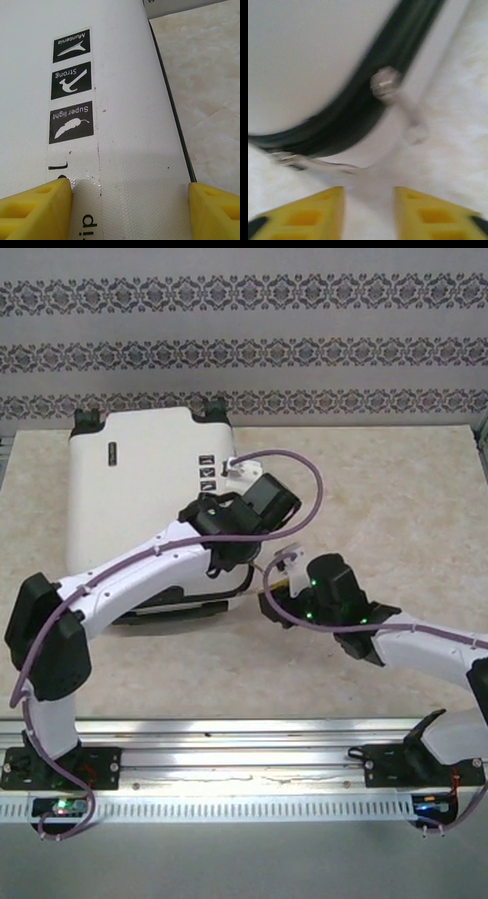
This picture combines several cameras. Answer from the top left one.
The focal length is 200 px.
Camera view: the black square logo stickers located at (71,125) left or right of the gripper?
a: right b: left
b
Estimate the distance between the camera and the black square logo stickers located at (71,125).
a: 19 centimetres b: 12 centimetres
b
Which direction along the image's vertical axis must the gripper shift to point at the black square logo stickers located at (71,125)?
a: down b: up
b
